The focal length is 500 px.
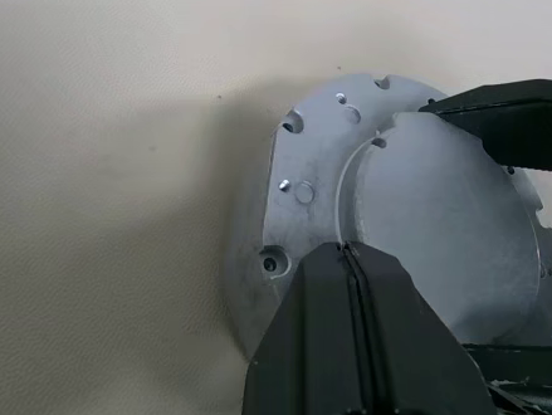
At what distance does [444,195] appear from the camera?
0.408 feet

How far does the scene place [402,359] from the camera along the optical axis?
0.06m

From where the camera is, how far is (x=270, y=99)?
0.559ft

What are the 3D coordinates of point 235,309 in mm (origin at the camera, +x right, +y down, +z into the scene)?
(-10, 26, 129)

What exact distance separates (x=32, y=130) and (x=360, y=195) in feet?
0.28

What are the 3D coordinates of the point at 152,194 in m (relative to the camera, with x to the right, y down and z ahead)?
(-0.034, -0.004, 0.140)

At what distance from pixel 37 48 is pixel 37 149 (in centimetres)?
3.0

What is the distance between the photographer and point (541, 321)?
0.408 ft

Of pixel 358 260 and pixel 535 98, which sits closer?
pixel 358 260

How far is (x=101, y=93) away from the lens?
0.14 m

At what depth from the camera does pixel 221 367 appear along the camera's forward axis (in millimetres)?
134

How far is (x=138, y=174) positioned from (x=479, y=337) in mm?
98

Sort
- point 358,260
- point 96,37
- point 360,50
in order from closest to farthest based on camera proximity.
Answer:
point 358,260
point 96,37
point 360,50

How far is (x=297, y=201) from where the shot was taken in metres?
0.11

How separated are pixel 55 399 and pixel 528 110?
5.31 inches

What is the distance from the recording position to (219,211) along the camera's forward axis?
15.0cm

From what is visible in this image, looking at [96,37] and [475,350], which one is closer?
[475,350]

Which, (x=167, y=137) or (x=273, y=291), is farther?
(x=167, y=137)

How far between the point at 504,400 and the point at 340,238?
45mm

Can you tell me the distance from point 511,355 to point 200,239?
86mm

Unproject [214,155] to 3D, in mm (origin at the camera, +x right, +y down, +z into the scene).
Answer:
(-19, -16, 154)

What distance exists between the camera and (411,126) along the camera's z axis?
12.9cm

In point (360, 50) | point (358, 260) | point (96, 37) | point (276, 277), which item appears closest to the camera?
point (358, 260)
